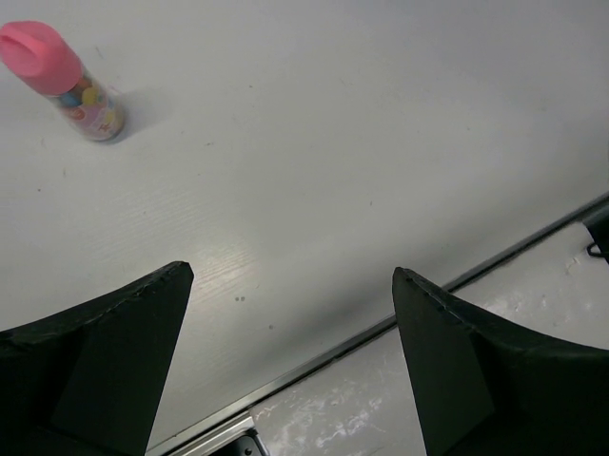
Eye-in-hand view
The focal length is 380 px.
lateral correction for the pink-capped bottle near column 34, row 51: Left
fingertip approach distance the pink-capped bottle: 6.6 inches
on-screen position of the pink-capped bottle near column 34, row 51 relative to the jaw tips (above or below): Above
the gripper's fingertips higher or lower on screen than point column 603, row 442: Higher
